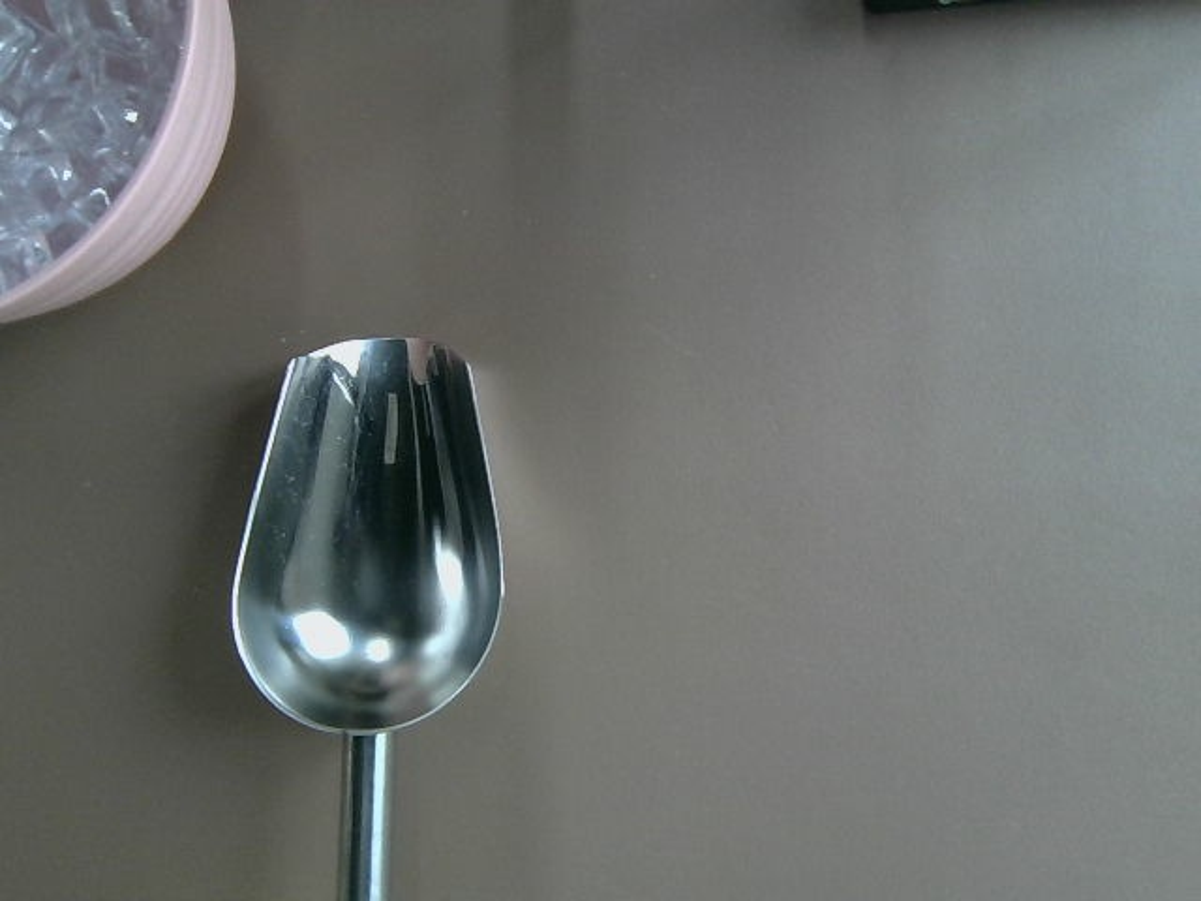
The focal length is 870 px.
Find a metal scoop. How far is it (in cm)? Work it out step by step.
Pixel: (368, 543)
Opposite edges: (233, 590), (491, 641)
Apparent size = √((491 − 233)² + (641 − 590)²) = 263 px
True size ≈ 9.5 cm
Depth = focal length × true size ÷ apparent size = 870 × 9.5 ÷ 263 = 31.4 cm
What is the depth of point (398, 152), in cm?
34.8
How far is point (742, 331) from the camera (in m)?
0.34
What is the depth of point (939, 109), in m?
0.34
